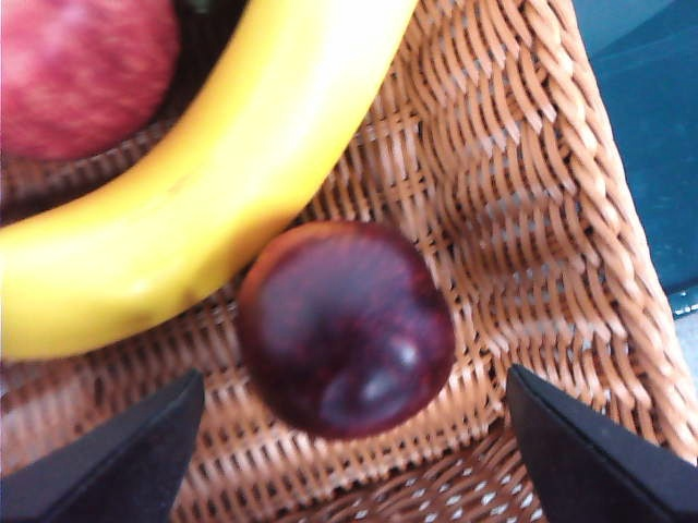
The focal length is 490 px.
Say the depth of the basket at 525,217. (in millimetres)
148 mm
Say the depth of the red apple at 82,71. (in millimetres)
115 mm
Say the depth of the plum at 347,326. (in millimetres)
114 mm
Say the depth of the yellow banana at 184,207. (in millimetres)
131 mm
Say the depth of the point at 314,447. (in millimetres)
174 mm
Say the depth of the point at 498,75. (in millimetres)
142 mm
